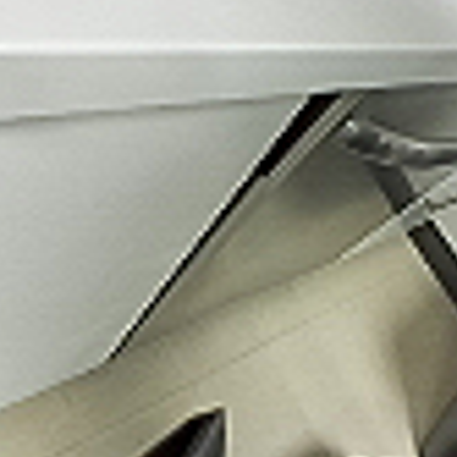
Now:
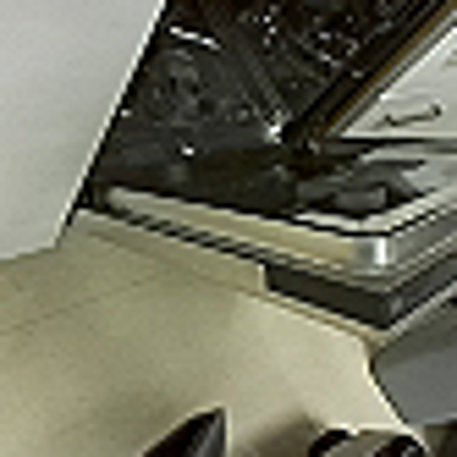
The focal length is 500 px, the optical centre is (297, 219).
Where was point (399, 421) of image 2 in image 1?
out of view
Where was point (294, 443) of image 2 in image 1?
out of view
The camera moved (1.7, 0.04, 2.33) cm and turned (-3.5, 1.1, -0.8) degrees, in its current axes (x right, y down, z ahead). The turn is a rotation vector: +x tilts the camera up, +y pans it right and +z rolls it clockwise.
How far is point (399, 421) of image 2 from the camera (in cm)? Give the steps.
In image 1: out of view, so can't triangulate
Estimated depth: about 132.6 cm
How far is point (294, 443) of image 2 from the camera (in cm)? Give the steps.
In image 1: out of view, so can't triangulate
Estimated depth: about 111.8 cm
